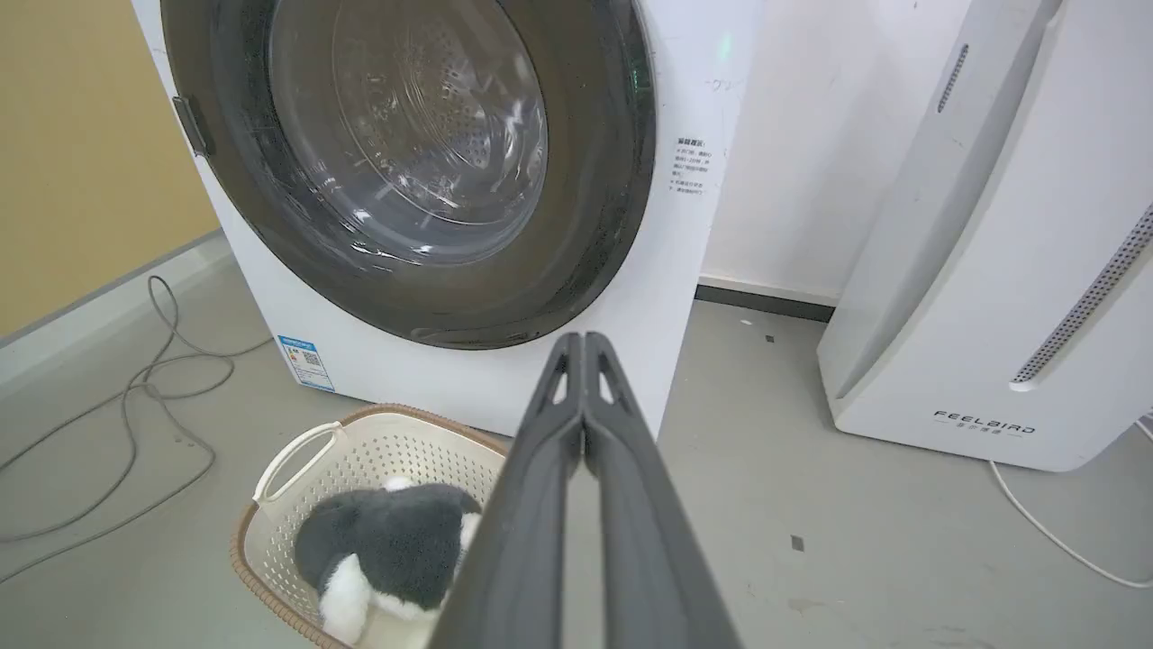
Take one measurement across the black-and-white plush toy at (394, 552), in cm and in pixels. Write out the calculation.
Real size ≈ 15.3 cm
Edges: (371, 489), (418, 619)
Size in pixels = √((418 − 371)² + (619 − 489)²) = 138 px
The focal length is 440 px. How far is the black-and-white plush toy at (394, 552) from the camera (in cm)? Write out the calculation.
Distance = focal length × real size ÷ size in pixels = 440 × 15.3 ÷ 138 = 48.8 cm
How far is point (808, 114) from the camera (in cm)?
76.6
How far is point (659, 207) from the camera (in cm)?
40.6
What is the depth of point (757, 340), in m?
0.93
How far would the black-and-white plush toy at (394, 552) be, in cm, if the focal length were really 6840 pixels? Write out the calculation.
Distance = focal length × real size ÷ size in pixels = 6840 × 15.3 ÷ 138 = 758.3 cm
